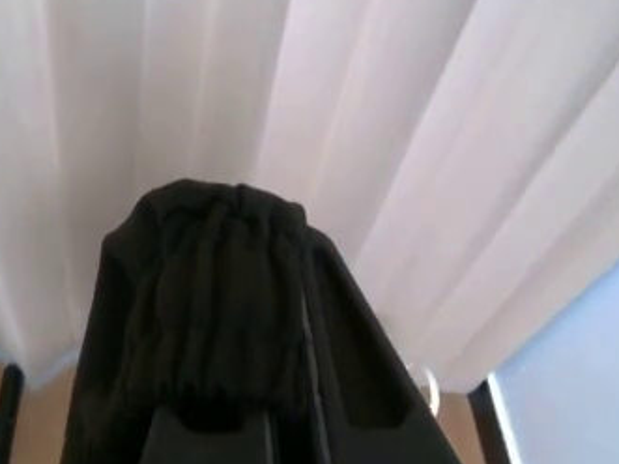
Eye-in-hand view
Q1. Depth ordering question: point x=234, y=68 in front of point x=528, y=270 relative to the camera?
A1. Yes.

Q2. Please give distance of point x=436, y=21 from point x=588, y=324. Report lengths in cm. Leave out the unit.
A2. 69.2

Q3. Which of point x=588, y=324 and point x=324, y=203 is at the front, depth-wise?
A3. point x=324, y=203

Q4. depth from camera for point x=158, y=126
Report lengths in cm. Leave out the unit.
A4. 74.6

